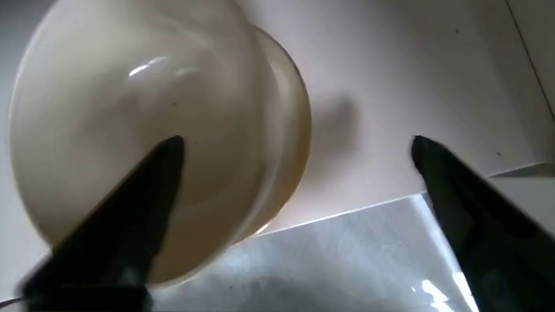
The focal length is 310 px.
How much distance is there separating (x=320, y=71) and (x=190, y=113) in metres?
0.080

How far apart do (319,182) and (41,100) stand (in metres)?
0.151

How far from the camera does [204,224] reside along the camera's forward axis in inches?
6.42

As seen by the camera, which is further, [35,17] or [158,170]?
[35,17]

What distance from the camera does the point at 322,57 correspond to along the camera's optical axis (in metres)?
0.183

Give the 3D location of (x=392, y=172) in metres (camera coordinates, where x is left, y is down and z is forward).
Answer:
(-0.065, 0.010, 0.174)

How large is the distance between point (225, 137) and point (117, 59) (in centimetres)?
7.1

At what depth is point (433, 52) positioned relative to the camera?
171 millimetres

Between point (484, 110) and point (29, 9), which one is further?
point (29, 9)

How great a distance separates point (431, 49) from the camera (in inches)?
6.73

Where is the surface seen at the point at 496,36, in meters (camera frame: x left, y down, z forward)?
(-0.123, -0.067, 0.170)

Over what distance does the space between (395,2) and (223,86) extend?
0.359 ft

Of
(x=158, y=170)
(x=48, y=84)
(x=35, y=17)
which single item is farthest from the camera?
(x=35, y=17)

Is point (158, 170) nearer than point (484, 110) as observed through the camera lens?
Yes

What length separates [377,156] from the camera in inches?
6.91

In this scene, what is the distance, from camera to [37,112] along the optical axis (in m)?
0.151

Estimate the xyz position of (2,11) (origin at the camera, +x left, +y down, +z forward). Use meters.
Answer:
(0.209, -0.110, 0.231)

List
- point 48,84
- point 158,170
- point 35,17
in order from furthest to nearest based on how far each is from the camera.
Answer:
point 35,17 → point 48,84 → point 158,170

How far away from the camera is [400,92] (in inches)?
6.85

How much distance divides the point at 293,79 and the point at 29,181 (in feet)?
0.486

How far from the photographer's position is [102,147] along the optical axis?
17.2cm

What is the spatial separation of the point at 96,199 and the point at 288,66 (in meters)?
0.132

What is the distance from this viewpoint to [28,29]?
225 millimetres
